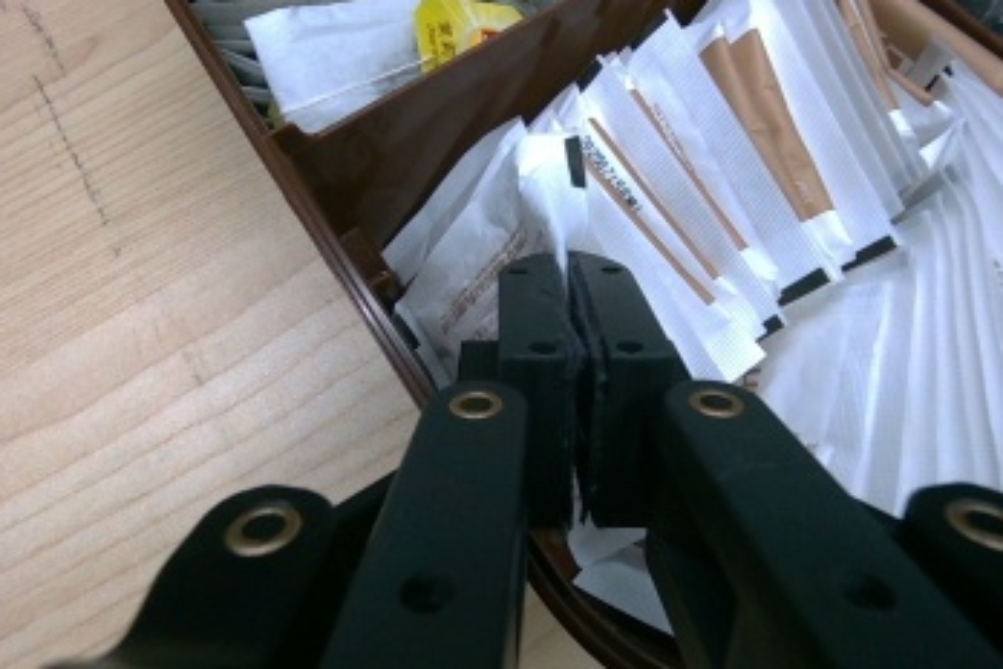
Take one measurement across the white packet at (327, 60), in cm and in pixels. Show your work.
Physical span ≈ 3.3 cm
Edge pixels: (268, 80), (413, 32)
Span in pixels = √((413 - 268)² + (80 - 32)²) = 153 px
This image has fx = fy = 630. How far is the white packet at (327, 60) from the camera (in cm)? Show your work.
Distance = focal length × physical span / span in pixels = 630 × 3.3 / 153 = 13.6 cm
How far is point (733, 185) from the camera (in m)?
0.122
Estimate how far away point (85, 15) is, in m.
0.199
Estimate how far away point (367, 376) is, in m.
0.153
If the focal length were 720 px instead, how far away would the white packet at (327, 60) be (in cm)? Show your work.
Distance = focal length × physical span / span in pixels = 720 × 3.3 / 153 = 15.5 cm
